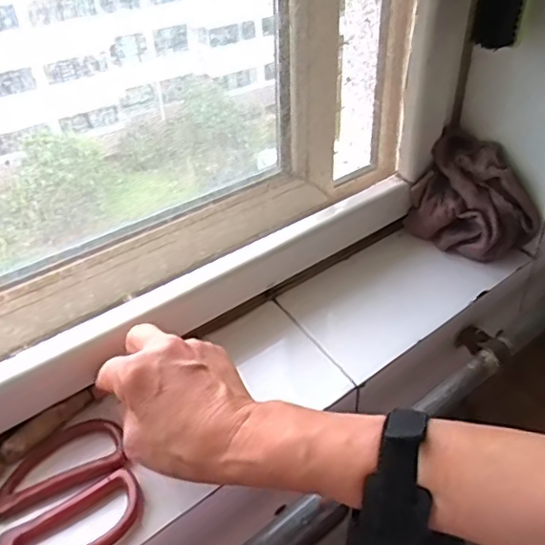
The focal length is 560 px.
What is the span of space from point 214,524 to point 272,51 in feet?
1.26

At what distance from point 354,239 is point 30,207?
1.029 feet

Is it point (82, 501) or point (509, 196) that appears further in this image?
point (509, 196)

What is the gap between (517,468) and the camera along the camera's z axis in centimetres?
28.7

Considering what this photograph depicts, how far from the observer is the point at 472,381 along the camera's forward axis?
50.1 centimetres

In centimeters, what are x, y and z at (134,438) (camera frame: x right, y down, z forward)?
(-8.0, 9.5, 36.8)

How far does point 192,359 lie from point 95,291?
0.344 ft

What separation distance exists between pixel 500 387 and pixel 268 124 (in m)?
0.40

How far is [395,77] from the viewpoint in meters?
0.55

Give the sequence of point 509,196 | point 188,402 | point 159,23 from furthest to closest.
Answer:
point 509,196, point 159,23, point 188,402

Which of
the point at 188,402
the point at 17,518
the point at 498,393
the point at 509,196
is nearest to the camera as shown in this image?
the point at 188,402

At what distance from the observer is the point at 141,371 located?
0.36 m

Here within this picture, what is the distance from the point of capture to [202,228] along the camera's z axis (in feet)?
1.50

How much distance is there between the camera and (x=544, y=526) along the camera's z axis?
283 mm

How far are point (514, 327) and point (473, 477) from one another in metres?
0.34

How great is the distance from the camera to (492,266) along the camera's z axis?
0.54 meters

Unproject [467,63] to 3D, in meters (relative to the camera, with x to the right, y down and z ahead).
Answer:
(0.192, -0.206, 0.506)

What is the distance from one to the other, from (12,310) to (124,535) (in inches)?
6.35

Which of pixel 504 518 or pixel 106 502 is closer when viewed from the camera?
pixel 504 518

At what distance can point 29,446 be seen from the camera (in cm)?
43.7

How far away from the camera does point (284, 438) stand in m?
0.34

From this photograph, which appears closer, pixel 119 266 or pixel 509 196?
pixel 119 266

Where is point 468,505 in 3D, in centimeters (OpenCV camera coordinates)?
(10.2, 11.7, 29.9)
